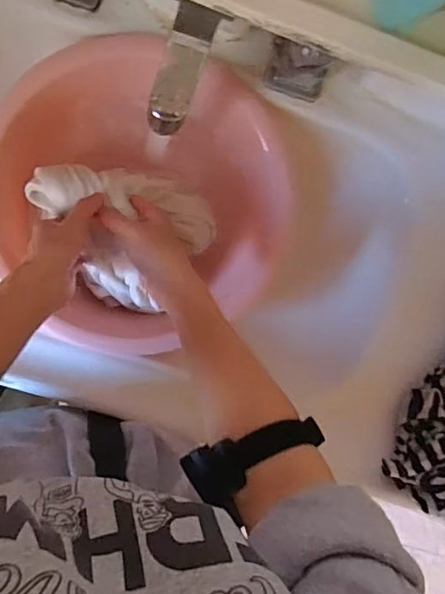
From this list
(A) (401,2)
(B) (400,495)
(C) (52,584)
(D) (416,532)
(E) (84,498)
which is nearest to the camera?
(C) (52,584)

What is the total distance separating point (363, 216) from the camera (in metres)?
0.61

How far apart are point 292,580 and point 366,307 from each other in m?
0.39

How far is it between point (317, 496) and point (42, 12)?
50.5 cm

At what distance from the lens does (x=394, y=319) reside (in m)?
0.66

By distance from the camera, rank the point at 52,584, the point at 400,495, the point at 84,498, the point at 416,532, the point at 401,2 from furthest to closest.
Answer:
the point at 416,532, the point at 400,495, the point at 401,2, the point at 84,498, the point at 52,584

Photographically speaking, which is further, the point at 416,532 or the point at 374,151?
the point at 416,532

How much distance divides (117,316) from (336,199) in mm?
284

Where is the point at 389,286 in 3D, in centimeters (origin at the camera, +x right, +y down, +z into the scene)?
(19.2, -1.4, 63.8)

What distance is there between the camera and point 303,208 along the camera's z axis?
0.61 m

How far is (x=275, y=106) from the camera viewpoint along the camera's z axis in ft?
1.82

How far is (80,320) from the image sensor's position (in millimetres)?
584

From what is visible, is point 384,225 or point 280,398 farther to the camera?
point 384,225

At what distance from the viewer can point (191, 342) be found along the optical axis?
1.507ft

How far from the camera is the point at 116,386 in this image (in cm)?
57.8

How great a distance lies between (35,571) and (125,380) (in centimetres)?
35.8

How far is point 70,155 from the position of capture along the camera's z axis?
0.60 metres

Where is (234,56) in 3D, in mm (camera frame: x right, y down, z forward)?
(11, -247, 536)

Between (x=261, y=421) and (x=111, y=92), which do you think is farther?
(x=111, y=92)

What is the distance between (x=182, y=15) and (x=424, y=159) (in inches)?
11.89

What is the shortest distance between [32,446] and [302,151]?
1.342 ft

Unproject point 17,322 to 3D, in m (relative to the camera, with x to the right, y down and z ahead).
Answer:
(-0.162, 0.020, 0.402)

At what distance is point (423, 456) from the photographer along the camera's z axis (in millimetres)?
600
